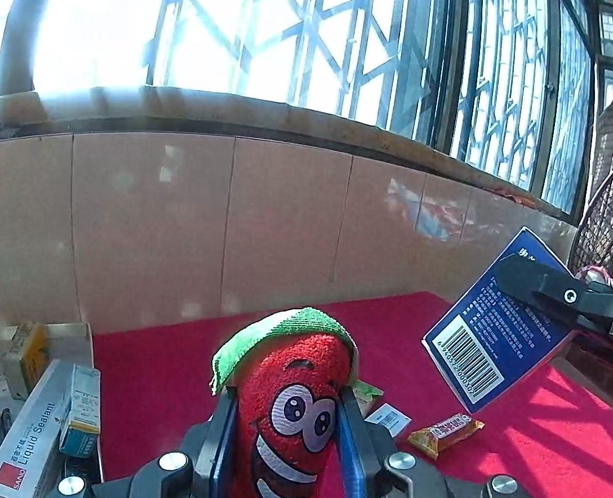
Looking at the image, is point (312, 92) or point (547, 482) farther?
point (312, 92)

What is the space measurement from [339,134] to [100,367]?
0.49 meters

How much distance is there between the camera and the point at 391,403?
14.03 inches

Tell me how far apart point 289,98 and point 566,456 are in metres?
0.77

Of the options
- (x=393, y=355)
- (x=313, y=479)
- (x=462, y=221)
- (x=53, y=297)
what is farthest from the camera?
(x=462, y=221)

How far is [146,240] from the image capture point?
1.284 feet

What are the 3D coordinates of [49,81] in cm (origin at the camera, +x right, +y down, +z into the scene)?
(-35.4, -26.1, 35.3)

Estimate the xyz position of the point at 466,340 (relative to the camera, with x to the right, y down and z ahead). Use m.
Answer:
(0.078, 0.042, 0.151)

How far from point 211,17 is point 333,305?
59.3 cm

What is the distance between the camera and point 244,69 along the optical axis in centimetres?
60.9

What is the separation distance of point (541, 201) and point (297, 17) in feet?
3.69

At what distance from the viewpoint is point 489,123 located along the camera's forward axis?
1.16 metres

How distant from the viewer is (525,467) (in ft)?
0.87

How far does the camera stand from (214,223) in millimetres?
438

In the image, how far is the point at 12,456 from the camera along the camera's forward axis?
14.5 centimetres

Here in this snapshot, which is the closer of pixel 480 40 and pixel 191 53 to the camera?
pixel 191 53

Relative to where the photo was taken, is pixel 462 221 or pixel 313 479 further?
pixel 462 221

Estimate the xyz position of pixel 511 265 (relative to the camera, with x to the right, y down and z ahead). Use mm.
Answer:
(90, 4, 134)

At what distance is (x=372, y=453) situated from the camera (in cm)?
7.6

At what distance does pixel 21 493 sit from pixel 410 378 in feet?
1.41

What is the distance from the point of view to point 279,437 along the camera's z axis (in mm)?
90

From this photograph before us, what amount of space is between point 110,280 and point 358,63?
2.335 feet

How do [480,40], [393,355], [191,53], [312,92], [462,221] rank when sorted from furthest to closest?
[480,40] > [462,221] > [312,92] > [191,53] > [393,355]
